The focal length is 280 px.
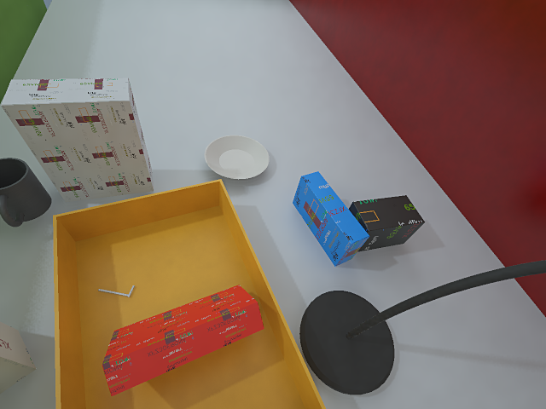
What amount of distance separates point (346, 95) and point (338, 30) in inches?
12.59

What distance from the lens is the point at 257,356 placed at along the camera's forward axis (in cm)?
41.0

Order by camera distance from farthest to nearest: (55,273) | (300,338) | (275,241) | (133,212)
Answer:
(275,241), (133,212), (300,338), (55,273)

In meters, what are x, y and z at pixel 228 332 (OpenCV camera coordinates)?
(-0.056, 0.159, 0.351)

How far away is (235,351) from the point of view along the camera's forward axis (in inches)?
16.14

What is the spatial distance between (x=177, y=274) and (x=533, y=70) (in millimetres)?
713

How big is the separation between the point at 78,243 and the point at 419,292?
0.605 m

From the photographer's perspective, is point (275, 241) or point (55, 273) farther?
point (275, 241)

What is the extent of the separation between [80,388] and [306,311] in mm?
312

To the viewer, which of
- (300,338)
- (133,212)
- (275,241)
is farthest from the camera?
(275,241)

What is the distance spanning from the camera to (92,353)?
38.2 centimetres

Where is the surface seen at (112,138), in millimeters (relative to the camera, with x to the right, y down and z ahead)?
(-257, -106, 451)

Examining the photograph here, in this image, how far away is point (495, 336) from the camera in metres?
0.487

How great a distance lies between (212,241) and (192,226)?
51 mm

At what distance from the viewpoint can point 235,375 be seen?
1.284 ft

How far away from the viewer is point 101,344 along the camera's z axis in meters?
0.390

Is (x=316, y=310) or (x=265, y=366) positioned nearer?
(x=265, y=366)

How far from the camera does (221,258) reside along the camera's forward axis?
1.631 ft

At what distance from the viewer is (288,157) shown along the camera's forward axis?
696 millimetres

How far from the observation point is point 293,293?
0.480 m

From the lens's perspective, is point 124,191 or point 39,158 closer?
point 39,158

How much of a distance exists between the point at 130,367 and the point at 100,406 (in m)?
0.100

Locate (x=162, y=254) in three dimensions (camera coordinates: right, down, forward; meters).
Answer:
(-0.190, 0.086, 0.486)
